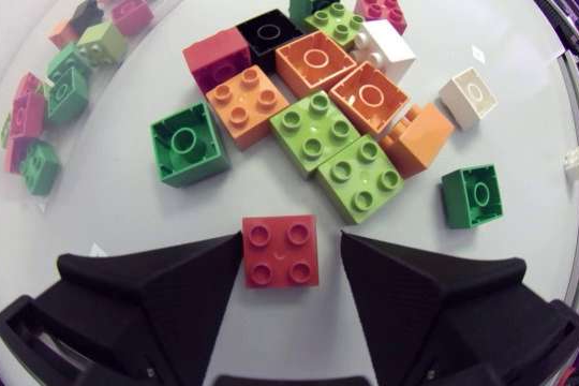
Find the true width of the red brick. Just about 1.2 inches.
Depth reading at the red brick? I'd say 3.8 inches.
